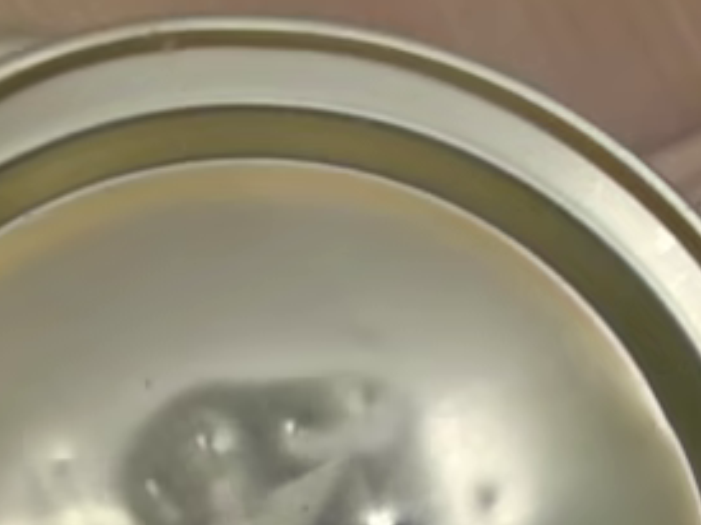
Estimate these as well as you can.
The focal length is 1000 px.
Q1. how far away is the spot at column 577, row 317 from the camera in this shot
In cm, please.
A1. 16.0 centimetres.

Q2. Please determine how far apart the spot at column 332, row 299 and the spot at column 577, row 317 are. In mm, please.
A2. 40 millimetres.

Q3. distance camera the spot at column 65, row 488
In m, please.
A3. 0.147 metres.

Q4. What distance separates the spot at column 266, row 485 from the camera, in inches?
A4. 5.9 inches.

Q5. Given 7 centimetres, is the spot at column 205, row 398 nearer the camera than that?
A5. Nope.

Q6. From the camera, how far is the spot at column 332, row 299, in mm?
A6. 156 millimetres.

